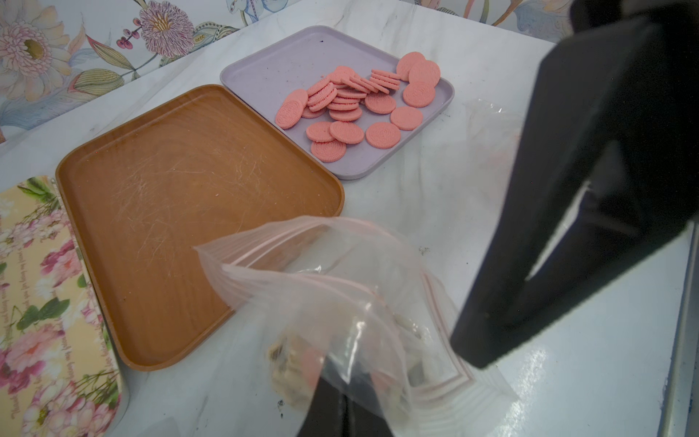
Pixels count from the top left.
closer to viewer the spot at pixel (454, 262) vs the lilac tray at (272, 67): The spot at pixel (454, 262).
the empty brown rectangular tray at (188, 188) distance to camera: 0.27 metres.
the spot at pixel (472, 212) to the spot at pixel (192, 262) dist: 0.27 metres.
Euclidean distance the lilac tray at (272, 67) to the empty brown rectangular tray at (188, 188): 0.24 metres.
the spot at pixel (197, 308) camera distance: 0.21 metres.
